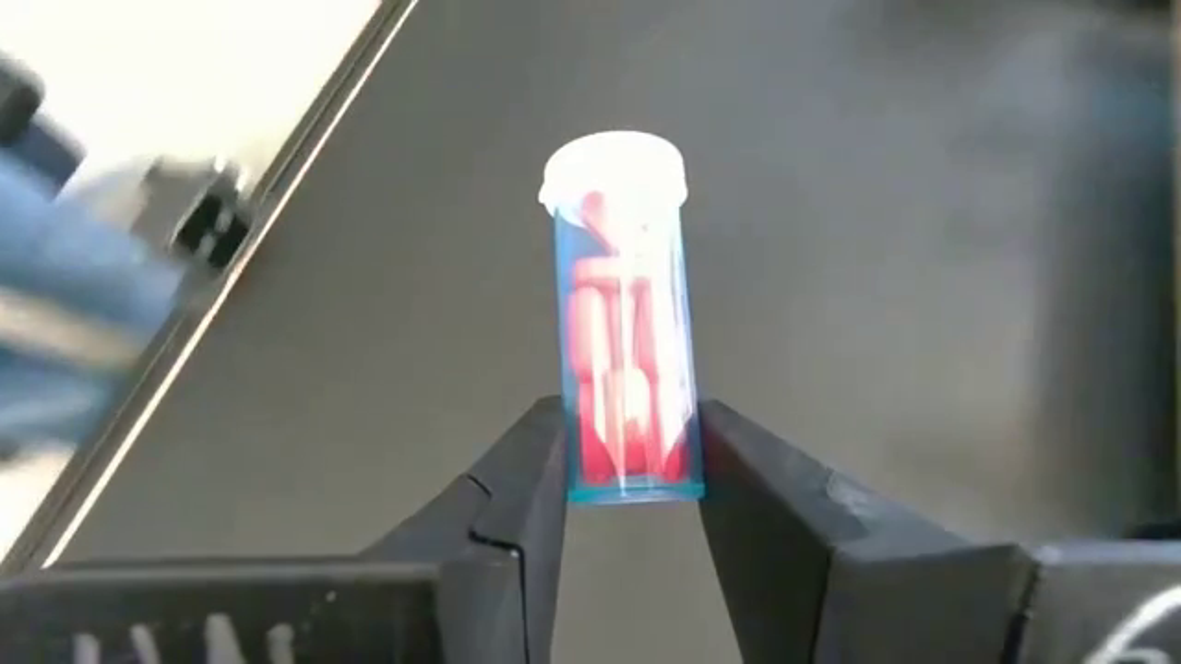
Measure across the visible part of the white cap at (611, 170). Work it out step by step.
Real size ≈ 2.7 cm
Edges: (545, 174), (683, 166)
Apparent size = √((683 − 545)² + (174 − 166)²) = 138 px
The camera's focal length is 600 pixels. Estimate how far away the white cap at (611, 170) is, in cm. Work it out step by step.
Depth = focal length × real size / apparent size = 600 × 2.7 / 138 = 11.7 cm
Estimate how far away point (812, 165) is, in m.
0.39
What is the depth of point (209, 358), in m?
0.34
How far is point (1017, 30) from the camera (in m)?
0.44
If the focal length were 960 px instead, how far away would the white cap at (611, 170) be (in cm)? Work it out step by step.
Depth = focal length × real size / apparent size = 960 × 2.7 / 138 = 18.8 cm
